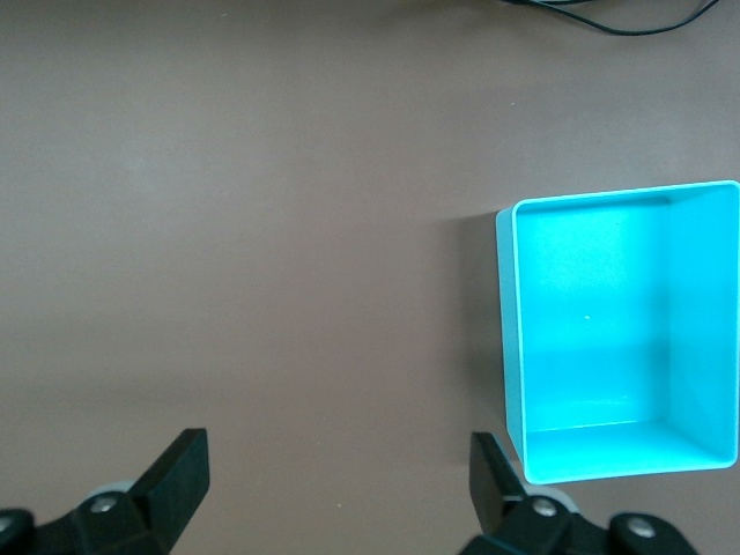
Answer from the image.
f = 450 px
the turquoise bin near (509, 324) lateral offset	right: 179mm
fingertips to the turquoise bin near (509, 324) along approach axis	371mm
